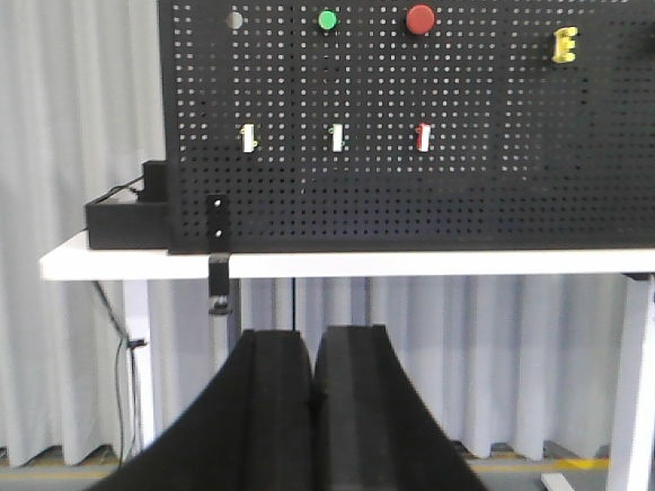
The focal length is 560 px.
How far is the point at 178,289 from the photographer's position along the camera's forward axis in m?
1.573

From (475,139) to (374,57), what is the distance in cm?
19.0

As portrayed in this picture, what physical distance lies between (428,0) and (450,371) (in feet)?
3.963

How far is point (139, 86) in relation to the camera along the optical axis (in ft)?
4.740

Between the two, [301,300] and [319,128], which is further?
[301,300]

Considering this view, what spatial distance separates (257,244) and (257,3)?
0.339 metres

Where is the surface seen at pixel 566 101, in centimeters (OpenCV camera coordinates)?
(34.9, -21.1, 82.3)

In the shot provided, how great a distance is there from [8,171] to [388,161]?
3.840 feet

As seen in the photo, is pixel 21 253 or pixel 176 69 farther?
pixel 21 253

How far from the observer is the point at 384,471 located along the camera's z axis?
0.078 m

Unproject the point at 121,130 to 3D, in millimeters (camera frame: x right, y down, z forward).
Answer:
(-552, -310, 1475)

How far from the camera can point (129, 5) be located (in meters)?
1.392

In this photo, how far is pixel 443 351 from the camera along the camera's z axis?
1672 mm

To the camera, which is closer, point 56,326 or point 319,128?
point 319,128

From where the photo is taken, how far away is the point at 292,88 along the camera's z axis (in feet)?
2.555

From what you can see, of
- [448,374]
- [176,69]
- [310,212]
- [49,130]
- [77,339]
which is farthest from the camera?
[448,374]

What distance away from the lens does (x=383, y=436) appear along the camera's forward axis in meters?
0.086

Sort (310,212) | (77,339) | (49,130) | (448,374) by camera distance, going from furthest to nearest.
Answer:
(448,374) → (77,339) → (49,130) → (310,212)

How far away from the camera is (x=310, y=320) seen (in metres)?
1.587

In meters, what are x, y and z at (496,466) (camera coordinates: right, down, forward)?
(0.505, 0.662, 1.720)

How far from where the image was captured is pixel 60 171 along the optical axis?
58.74 inches

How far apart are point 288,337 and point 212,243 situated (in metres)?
0.721

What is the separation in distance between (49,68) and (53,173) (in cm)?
27.5
